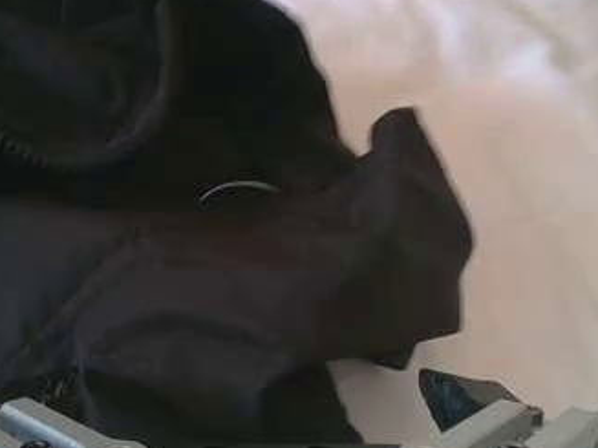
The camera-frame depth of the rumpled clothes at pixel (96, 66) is 276 mm.
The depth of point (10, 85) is 257 mm.
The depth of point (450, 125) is 452 mm.
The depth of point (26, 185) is 259 mm.
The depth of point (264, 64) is 314 mm.
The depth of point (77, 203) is 261 mm.
